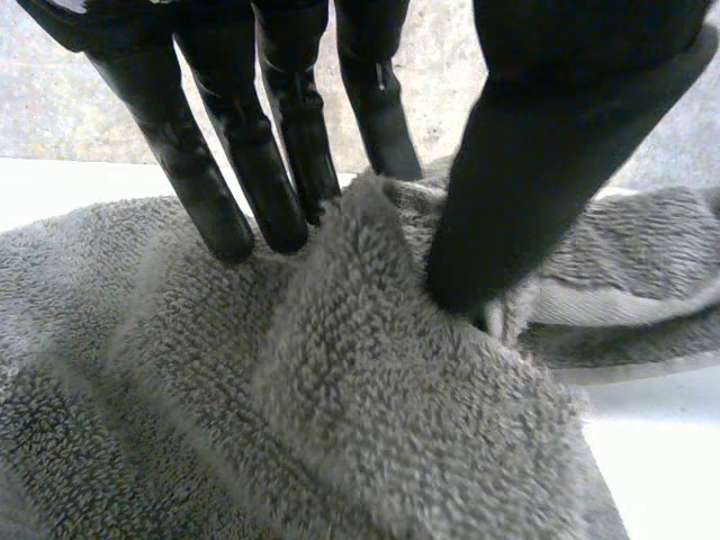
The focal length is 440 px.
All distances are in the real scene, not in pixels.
pixel (x=12, y=203) to pixel (x=29, y=216) straight line: 2.1 in.
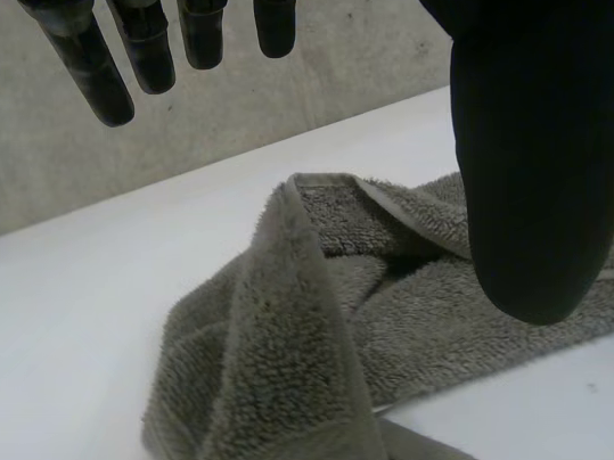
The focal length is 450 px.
pixel (x=353, y=25) to pixel (x=64, y=395) straight line: 25.2 in.
